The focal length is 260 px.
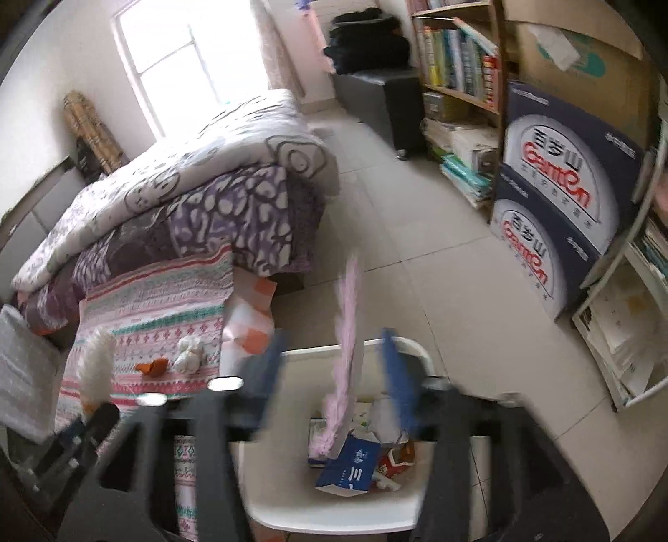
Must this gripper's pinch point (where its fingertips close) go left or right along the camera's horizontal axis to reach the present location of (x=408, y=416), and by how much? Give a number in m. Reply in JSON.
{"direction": "right", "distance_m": 0.021}

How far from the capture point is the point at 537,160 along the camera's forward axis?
40.3cm

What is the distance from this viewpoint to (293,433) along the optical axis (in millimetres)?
367

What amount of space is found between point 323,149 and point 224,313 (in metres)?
0.443

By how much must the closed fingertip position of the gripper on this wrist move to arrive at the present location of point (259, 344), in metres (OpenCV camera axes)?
(-0.116, 0.073, 0.243)

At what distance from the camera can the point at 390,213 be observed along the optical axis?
0.860 m

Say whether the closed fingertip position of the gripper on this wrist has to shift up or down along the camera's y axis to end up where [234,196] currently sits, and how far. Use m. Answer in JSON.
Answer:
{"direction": "up", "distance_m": 0.188}

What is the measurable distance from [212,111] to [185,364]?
8.510ft

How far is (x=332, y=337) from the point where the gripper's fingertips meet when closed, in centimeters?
49.6

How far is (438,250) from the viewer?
0.707 meters

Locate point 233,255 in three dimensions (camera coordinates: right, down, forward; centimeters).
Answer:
(-20.2, -3.5, 48.7)

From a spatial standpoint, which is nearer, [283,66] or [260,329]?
[260,329]

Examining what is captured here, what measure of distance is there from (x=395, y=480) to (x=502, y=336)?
0.395 metres

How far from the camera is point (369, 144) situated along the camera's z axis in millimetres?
1289

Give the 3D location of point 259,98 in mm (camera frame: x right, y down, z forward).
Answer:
(-429, -1003, 1188)

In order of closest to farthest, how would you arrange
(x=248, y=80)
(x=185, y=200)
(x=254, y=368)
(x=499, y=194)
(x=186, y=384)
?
(x=254, y=368)
(x=186, y=384)
(x=185, y=200)
(x=499, y=194)
(x=248, y=80)

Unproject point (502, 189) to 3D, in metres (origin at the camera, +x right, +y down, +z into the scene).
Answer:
(0.456, -0.228, 0.568)

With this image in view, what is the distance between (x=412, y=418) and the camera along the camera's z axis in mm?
66

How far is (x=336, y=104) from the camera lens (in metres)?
2.044

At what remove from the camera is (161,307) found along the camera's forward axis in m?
0.412

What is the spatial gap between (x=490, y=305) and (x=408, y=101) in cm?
83.0

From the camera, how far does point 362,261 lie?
74.6 cm

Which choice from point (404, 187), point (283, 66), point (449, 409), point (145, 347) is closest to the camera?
point (449, 409)

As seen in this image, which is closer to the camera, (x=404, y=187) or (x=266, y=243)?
(x=266, y=243)

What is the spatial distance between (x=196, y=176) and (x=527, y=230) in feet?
2.650

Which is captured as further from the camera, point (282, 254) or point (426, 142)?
point (426, 142)

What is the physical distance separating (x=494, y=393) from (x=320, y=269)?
57.3 cm
